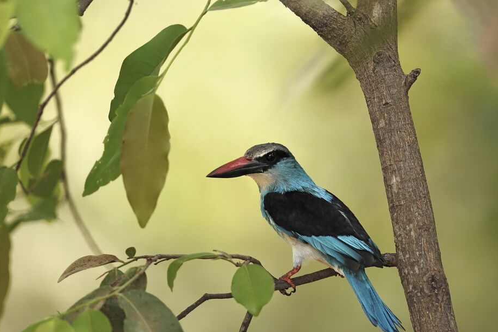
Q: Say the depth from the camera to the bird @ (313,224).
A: 69.4 cm
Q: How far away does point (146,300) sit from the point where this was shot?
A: 49.1 cm
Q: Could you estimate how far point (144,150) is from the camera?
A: 47.2 cm
